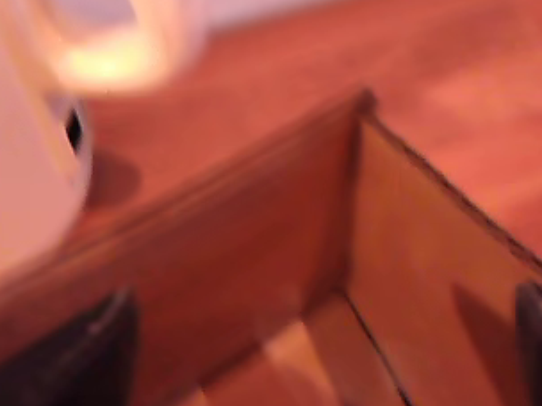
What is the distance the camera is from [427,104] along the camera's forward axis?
1.568ft

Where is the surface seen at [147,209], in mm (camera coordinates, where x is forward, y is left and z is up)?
(221, 34, -2)

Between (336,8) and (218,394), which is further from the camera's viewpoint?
(336,8)

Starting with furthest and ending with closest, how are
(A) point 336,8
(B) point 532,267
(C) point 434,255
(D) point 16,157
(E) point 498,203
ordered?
(A) point 336,8 → (E) point 498,203 → (D) point 16,157 → (C) point 434,255 → (B) point 532,267

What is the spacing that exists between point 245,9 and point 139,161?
0.13 metres

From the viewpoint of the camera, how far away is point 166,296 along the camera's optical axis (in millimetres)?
259

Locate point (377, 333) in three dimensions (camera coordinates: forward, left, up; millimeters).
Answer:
(355, -46, -57)

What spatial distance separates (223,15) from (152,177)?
0.426 feet

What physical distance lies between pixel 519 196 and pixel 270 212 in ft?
0.72

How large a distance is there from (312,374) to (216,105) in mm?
189

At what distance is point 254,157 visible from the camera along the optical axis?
9.12 inches

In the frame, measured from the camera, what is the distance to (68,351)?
107mm

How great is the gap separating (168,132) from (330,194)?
21.7 centimetres

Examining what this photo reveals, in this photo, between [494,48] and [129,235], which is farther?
[494,48]

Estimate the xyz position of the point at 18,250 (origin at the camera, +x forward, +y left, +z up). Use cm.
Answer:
(37.1, 11.4, -2.1)

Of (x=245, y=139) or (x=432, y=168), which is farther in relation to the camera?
(x=245, y=139)

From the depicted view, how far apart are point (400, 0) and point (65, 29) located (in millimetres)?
281

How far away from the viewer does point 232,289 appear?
28.8 centimetres

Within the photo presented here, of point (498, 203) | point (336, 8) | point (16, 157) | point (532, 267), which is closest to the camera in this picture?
point (532, 267)

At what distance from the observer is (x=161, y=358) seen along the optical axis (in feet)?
0.98

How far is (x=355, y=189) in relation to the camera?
274mm

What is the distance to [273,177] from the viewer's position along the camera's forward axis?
243mm

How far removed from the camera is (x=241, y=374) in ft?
1.20
